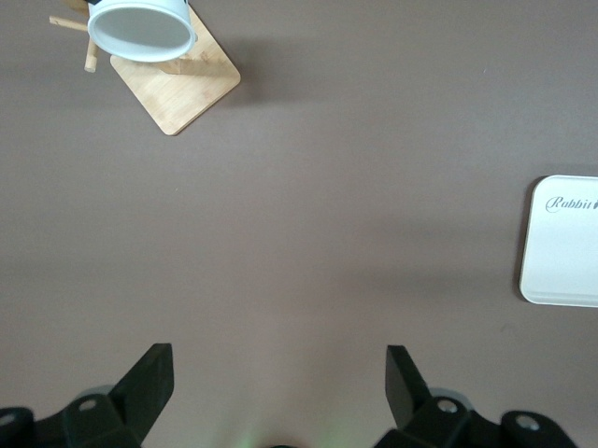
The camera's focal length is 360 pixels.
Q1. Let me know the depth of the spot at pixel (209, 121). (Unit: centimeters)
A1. 60.9

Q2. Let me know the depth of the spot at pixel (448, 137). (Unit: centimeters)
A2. 59.8

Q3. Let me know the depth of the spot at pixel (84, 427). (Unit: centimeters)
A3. 9.4

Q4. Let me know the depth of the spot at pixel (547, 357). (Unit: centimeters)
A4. 64.7

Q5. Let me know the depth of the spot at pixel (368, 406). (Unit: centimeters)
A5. 67.4

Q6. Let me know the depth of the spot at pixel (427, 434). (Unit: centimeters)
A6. 8.9

